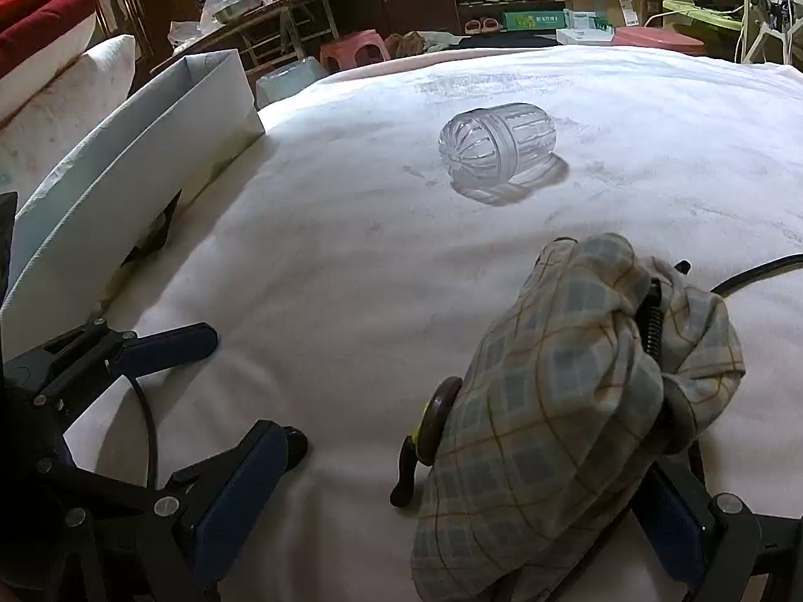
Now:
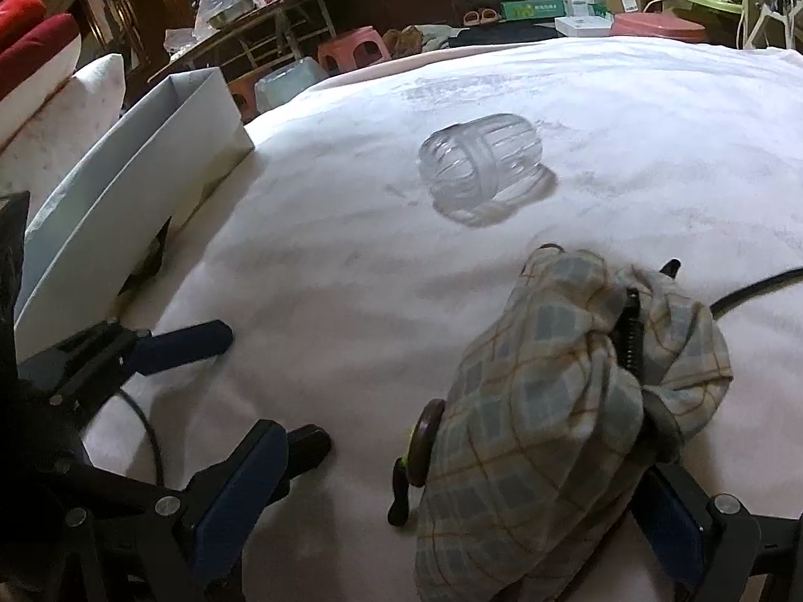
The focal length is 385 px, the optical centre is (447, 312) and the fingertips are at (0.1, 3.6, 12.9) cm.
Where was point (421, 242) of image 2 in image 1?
[440, 218]
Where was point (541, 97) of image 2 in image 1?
[550, 96]
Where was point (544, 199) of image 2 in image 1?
[557, 184]
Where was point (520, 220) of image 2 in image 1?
[535, 201]
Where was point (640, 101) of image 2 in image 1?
[643, 103]
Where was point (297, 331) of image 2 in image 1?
[314, 297]
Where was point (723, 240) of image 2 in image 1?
[725, 227]
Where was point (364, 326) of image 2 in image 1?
[385, 291]
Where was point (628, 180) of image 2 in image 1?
[634, 172]
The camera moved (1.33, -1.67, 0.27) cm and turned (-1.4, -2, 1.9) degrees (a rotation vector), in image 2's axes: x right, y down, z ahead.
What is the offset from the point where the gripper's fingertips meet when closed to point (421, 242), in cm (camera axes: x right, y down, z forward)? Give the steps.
Same point in image 1: (440, 218)
Lens distortion: small
With the camera's turn undone = (440, 218) rotated by (1.4, 2, -1.9) degrees = (450, 208)
Parallax in y = 208 - 242 = -34 px
Pixels from centre = 208 - 312 = -104 px
Depth = (focal length * move down - pixels from centre * move ahead) / parallax = (385 * (-1.67) - (-104) * 0.27) / (-34) = (-642.95 - (-28.08)) / (-34) = -614.87 / (-34) = 18.1 cm
Right of the camera = (x - centre x) * depth / focal length = (421 - 447) * 18.1 / 385 = -1.2 cm
Down from the camera = (y - centre y) * depth / focal length = (242 - 312) * 18.1 / 385 = -3.3 cm
Offset = (right, down, depth) - fingertips = (-1.2, -3.3, 18.1) - (0.1, 3.6, 12.9) = (-1.3, -6.9, 5.2) cm
Between the fingers? no
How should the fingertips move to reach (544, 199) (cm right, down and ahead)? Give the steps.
Same point in image 1: (557, 184)
Lens distortion: too large to triangulate
Estimated depth ~ 17.5 cm
Right of the camera ~ 4.7 cm
Down from the camera ~ -5.4 cm
Offset = (right, down, depth) - fingertips = (4.7, -5.4, 17.5) - (0.1, 3.6, 12.9) = (4.6, -9.0, 4.6) cm
Between the fingers? no
